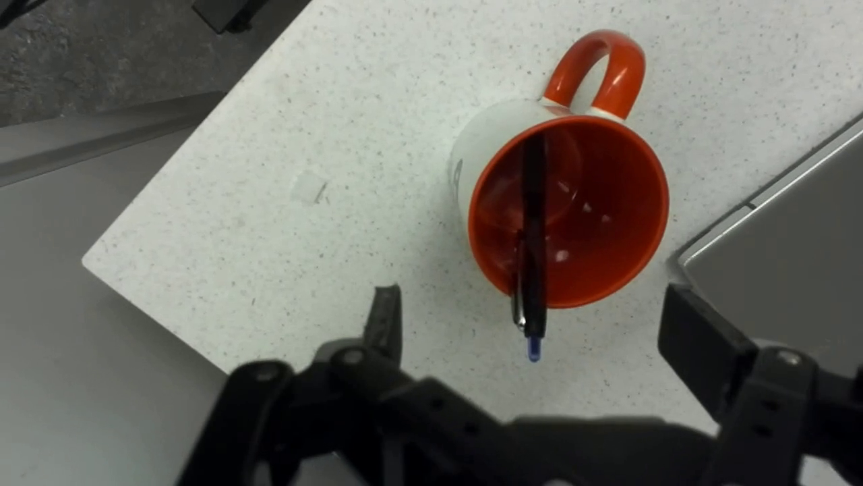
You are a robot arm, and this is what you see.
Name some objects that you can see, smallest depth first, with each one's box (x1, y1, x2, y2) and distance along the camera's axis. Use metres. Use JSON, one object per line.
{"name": "black pen", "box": [514, 132, 547, 362], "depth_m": 0.214}
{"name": "red and white mug", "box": [450, 30, 669, 308], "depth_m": 0.248}
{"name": "gray laptop", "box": [678, 115, 863, 376], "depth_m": 0.300}

